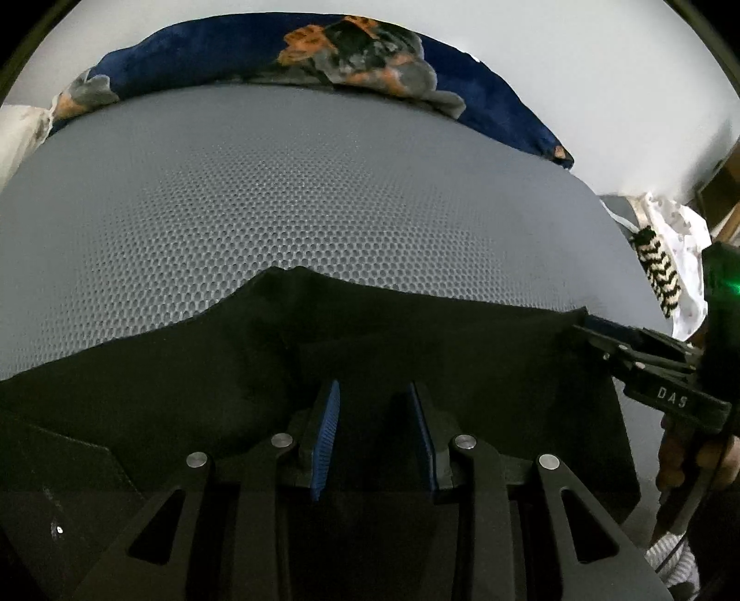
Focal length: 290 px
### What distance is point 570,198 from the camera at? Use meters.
I'd say 0.405 m.

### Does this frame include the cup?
No.

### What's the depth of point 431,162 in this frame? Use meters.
0.273 m, roughly.

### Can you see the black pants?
Yes.

